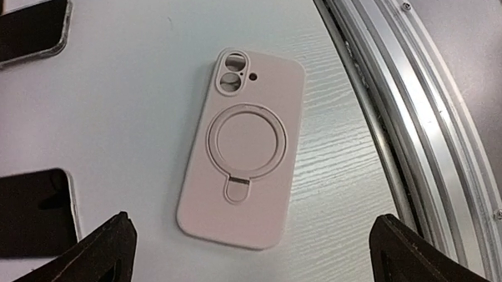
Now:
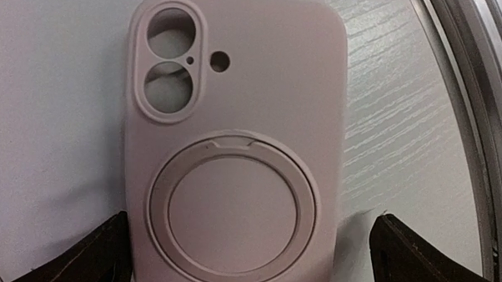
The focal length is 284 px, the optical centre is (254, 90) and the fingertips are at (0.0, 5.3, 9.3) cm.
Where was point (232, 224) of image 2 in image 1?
[247, 142]
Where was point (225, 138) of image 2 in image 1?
[250, 105]
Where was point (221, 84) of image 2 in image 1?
[252, 85]
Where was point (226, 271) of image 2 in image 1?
[239, 167]
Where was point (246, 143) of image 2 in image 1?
[259, 109]
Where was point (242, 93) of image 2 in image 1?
[260, 89]
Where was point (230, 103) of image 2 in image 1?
[255, 92]
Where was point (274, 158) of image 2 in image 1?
[270, 117]
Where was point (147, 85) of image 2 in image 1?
[220, 82]
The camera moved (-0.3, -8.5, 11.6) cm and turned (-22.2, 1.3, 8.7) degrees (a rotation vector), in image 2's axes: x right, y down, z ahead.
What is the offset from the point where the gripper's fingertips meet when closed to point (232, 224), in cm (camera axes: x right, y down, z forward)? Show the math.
Same point in image 1: (247, 142)
Lens distortion: large, but it mostly cancels out here
Without the rotation = (247, 142) rotated by (22.2, -1.3, -8.7) degrees = (240, 32)
Parallax in y = 32 - 224 = -192 px
Pixels from centre = 32 - 90 = -58 px
Depth = (focal length · move down - pixels from centre · move ahead) / parallax = (284 · (-8.5) - (-58) · 11.6) / (-192) = (-2414 - (-672.8)) / (-192) = -1741.2 / (-192) = 9.1 cm
Right of the camera ≈ -0.8 cm
Down from the camera ≈ 4.6 cm
Offset = (right, down, depth) - fingertips = (-0.8, 4.6, 9.1) - (0.0, 5.3, 9.3) = (-0.8, -0.7, -0.2) cm
Would the fingertips close on that exact spot? yes
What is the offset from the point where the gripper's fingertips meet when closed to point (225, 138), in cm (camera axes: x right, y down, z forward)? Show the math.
Same point in image 1: (250, 105)
Lens distortion: small
Without the rotation = (250, 105) rotated by (22.2, -1.3, -8.7) degrees = (237, -7)
Parallax in y = -7 - 138 = -145 px
Pixels from centre = -7 - 90 = -97 px
Depth = (focal length · move down - pixels from centre · move ahead) / parallax = (284 · (-8.5) - (-97) · 11.6) / (-145) = (-2414 - (-1125.2)) / (-145) = -1288.8 / (-145) = 8.9 cm
Right of the camera = (x - centre x) · depth / focal length = (225 - 254) · 8.9 / 284 = -0.9 cm
Down from the camera = (y - centre y) · depth / focal length = (138 - 90) · 8.9 / 284 = 1.5 cm
Offset = (right, down, depth) - fingertips = (-0.9, 1.5, 8.9) - (0.0, 5.3, 9.3) = (-0.9, -3.8, -0.4) cm
Would the fingertips close on that exact spot? no
